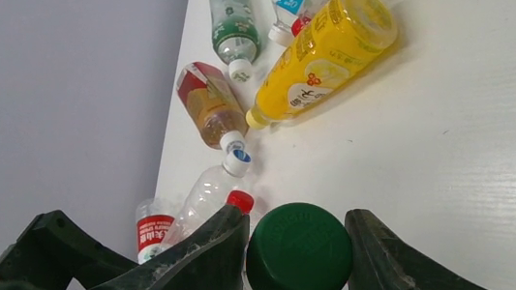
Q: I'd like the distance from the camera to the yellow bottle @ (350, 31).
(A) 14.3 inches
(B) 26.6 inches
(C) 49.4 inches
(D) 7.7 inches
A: (A)
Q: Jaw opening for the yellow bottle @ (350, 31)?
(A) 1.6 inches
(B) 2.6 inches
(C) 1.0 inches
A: (B)
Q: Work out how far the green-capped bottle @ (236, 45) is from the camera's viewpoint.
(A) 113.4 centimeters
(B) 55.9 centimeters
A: (B)
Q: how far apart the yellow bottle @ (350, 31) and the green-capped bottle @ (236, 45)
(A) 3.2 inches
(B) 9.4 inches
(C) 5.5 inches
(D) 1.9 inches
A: (B)
